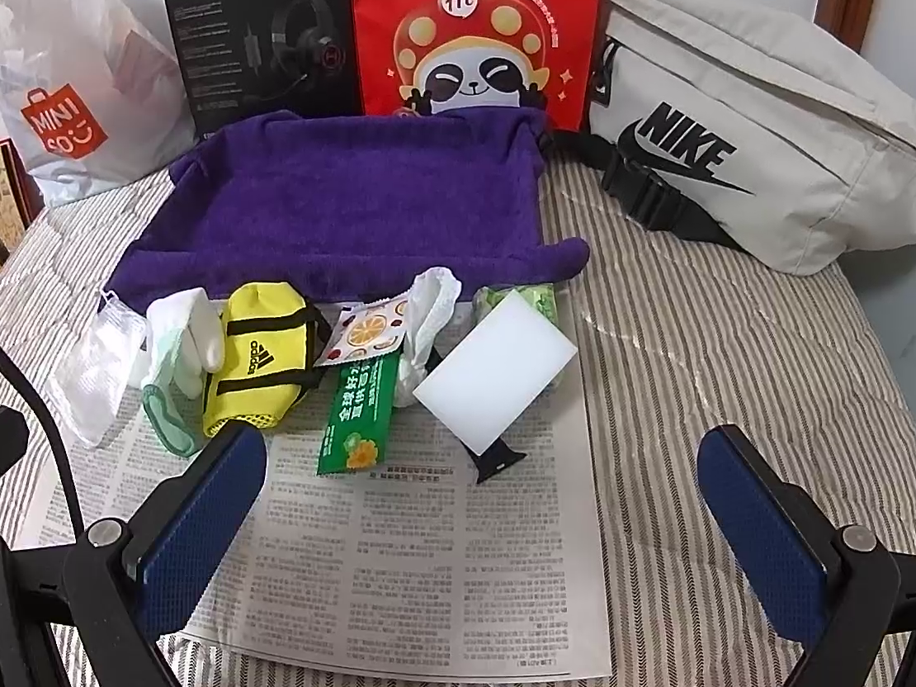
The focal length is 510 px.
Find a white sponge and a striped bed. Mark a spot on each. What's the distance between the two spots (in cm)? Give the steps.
White sponge: at (498, 371), depth ~ 27.2 cm
Striped bed: at (720, 347), depth ~ 34.2 cm
Offset across the image ~ 16.6 cm
Depth offset = 34.2 - 27.2 = 7.0 cm
Distance = sqrt(offset across the image**2 + depth offset**2) = sqrt(16.6**2 + 7.0**2) = 18.0 cm
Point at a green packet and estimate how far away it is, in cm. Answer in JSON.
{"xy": [361, 417], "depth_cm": 28.1}
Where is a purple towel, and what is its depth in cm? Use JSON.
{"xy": [349, 206], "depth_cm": 43.9}
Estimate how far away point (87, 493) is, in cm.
24.0
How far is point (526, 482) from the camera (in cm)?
27.2
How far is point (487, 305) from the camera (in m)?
0.33
